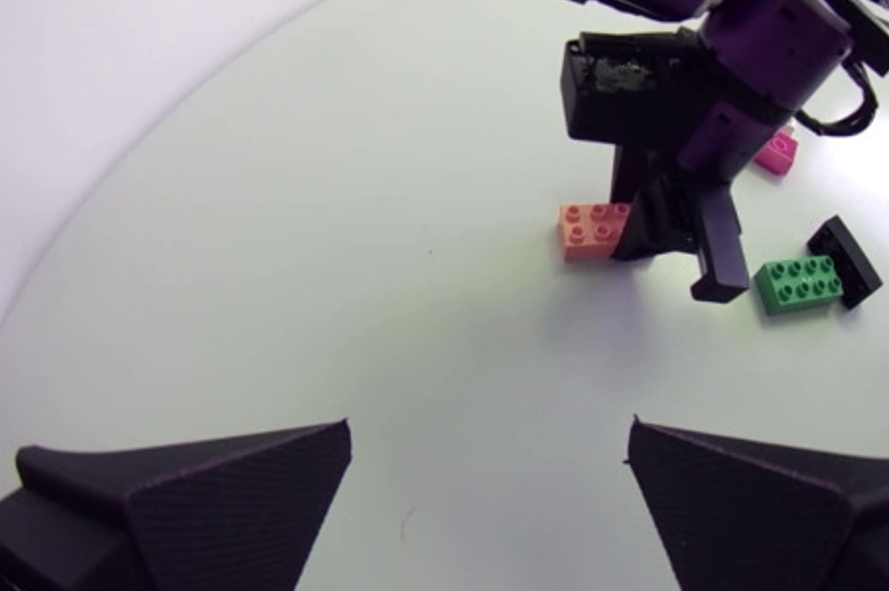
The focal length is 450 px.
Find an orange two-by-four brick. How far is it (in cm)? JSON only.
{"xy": [590, 231], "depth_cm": 27.2}
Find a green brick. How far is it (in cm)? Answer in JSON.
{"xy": [797, 284], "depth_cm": 24.6}
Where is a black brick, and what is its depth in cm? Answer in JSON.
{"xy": [842, 257], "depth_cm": 24.1}
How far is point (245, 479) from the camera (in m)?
0.065
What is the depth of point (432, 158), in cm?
33.3
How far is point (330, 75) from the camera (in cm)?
39.9
